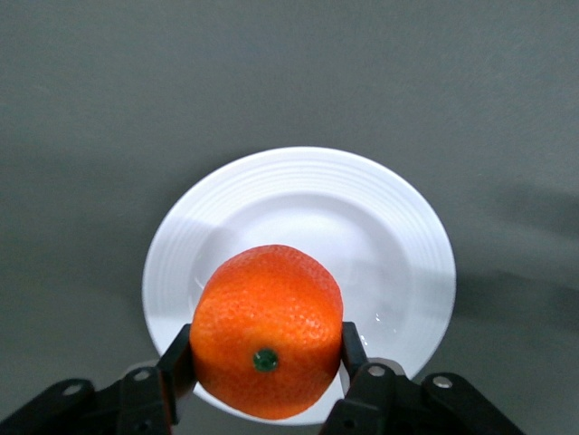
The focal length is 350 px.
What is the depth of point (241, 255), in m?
0.162
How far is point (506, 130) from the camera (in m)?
0.255
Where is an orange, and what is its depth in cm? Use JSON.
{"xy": [266, 335], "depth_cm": 12.7}
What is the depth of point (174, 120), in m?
0.241
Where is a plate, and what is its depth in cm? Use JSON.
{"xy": [332, 204], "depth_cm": 24.6}
